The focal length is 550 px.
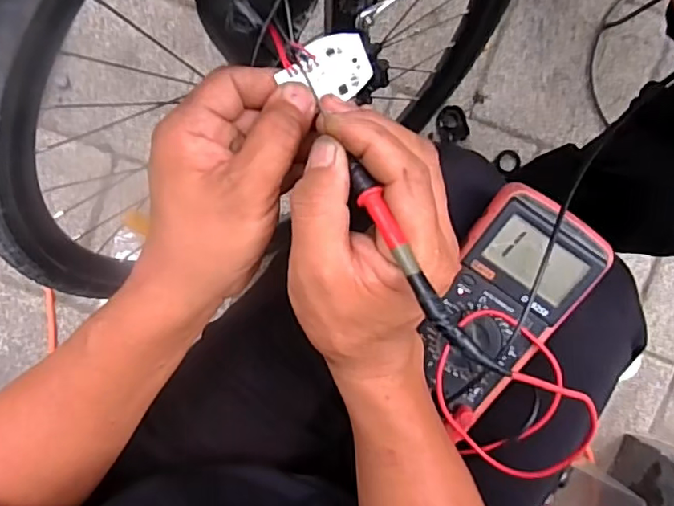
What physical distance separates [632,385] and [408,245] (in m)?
0.826

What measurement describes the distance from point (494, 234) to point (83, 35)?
0.754m

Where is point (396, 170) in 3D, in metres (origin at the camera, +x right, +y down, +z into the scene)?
(0.027, -0.038, 0.264)

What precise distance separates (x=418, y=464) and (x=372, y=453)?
0.028 meters

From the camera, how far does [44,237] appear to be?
48.6 centimetres

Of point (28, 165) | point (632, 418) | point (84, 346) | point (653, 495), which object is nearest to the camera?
point (84, 346)

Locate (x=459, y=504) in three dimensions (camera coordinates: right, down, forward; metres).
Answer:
(0.077, 0.161, 0.345)

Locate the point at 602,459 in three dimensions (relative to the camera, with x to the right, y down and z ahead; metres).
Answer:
(0.433, 0.340, 0.905)

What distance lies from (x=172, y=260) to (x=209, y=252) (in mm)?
22

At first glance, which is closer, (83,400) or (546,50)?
(83,400)

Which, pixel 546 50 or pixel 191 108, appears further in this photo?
pixel 546 50

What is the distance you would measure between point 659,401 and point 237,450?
795 millimetres

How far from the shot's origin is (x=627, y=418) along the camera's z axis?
0.915 meters

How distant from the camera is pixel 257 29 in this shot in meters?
0.302

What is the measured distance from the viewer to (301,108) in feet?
0.998

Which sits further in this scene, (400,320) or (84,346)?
(84,346)

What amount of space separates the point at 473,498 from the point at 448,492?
3.0 centimetres

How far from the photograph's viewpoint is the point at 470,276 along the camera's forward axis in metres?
0.385

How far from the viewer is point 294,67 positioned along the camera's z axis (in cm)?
30.6

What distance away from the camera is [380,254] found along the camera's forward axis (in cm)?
27.5

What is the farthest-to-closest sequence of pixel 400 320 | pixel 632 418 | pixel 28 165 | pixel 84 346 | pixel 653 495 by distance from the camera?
pixel 632 418 → pixel 653 495 → pixel 28 165 → pixel 84 346 → pixel 400 320

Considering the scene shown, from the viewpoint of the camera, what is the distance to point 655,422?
91.9 cm

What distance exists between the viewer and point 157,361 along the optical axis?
33.0cm
